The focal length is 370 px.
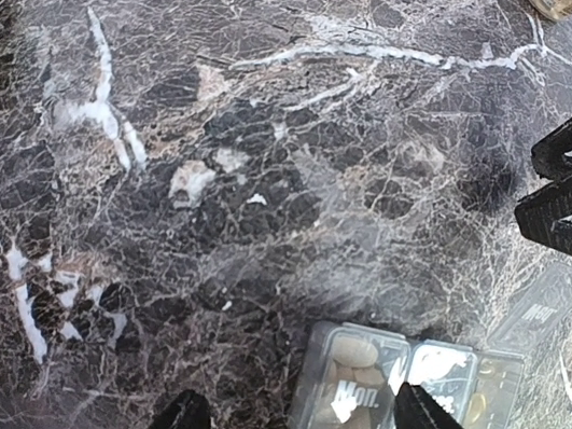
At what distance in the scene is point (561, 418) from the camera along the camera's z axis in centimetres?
14.1

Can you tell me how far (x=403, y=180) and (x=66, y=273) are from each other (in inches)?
4.82

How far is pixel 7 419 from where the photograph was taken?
9.0cm

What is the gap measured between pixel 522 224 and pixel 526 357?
0.07 metres

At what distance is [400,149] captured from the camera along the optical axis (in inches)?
5.33

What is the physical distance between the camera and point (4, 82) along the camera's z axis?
0.10 metres

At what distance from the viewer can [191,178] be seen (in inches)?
4.59

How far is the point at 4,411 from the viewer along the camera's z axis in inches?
3.55

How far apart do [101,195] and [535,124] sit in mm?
199

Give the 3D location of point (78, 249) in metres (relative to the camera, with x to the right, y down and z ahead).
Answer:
(-0.066, 0.011, 0.105)

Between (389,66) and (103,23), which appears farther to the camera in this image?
(389,66)

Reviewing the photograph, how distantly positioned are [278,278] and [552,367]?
0.15 meters

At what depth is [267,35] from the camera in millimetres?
130

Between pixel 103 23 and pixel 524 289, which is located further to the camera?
pixel 524 289

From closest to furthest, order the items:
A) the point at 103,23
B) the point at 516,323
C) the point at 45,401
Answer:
1. the point at 45,401
2. the point at 103,23
3. the point at 516,323

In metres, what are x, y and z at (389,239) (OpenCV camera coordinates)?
(0.037, 0.009, 0.129)

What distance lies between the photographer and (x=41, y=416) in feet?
0.31

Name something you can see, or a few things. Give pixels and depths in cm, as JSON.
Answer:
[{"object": "marble table", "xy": [228, 166], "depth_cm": 12.0}, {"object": "containers", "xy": [356, 390], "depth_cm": 9.6}]
